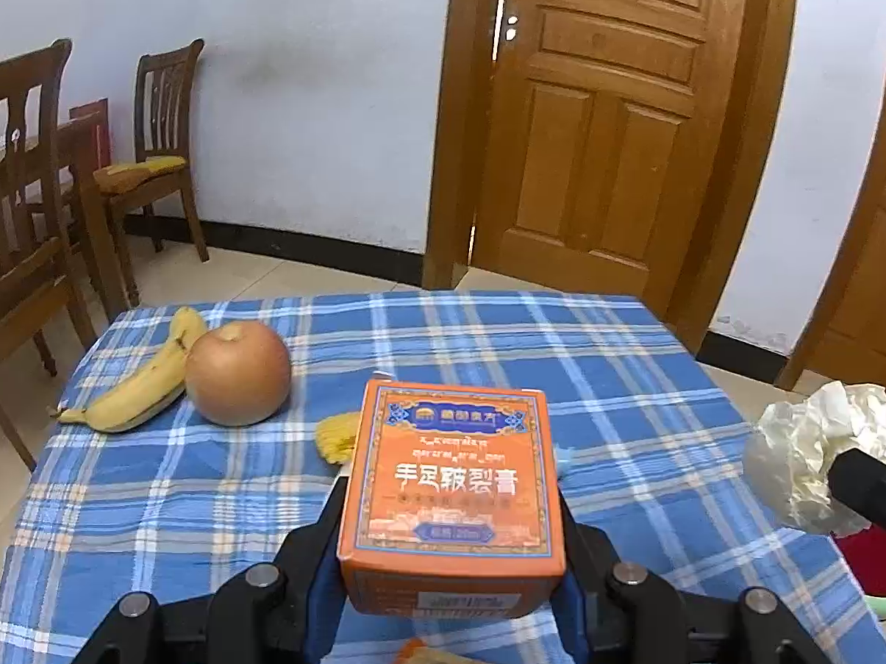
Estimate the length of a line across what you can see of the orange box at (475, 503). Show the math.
Physical span ≈ 4.2 cm
Edges: (346, 494), (558, 509)
Span in the image = sqrt((558 - 346)^2 + (509 - 494)^2) = 213 px
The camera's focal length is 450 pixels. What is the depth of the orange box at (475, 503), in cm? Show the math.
Depth = focal length * physical span / span in the image = 450 * 4.2 / 213 = 8.9 cm
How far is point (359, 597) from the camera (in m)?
0.088
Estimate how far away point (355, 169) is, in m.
1.372
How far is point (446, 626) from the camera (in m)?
0.191
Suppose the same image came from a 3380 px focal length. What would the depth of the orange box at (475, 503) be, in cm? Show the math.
Depth = focal length * physical span / span in the image = 3380 * 4.2 / 213 = 66.6 cm
